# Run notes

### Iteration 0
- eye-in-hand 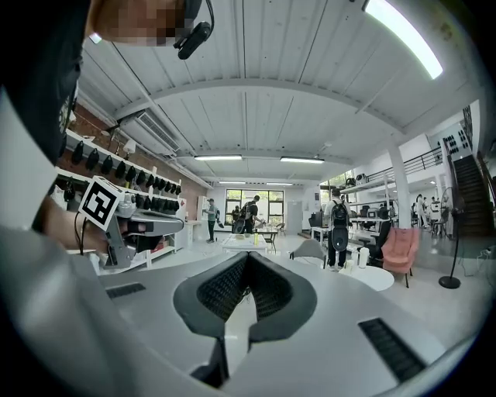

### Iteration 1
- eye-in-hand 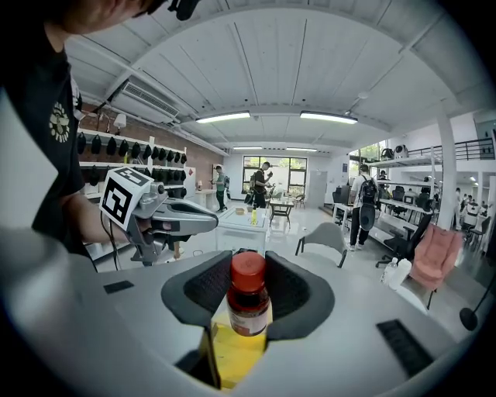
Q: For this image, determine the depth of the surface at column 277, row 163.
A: 16.3 feet
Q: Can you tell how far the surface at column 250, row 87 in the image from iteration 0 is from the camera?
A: 3.8 feet
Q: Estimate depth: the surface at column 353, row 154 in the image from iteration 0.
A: 8.9 feet
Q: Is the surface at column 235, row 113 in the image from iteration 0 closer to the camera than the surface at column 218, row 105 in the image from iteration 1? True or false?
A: true
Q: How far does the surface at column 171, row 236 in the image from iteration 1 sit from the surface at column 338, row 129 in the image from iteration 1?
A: 13.5 feet
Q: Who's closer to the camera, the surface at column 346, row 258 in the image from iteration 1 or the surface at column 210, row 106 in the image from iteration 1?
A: the surface at column 346, row 258 in the image from iteration 1
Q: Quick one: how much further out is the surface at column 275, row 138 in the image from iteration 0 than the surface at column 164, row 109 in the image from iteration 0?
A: 3.3 feet
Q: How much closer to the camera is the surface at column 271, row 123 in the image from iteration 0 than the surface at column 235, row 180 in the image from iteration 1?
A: 10.4 feet
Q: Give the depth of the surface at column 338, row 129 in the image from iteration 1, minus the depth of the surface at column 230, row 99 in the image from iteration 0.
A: 3.5 feet
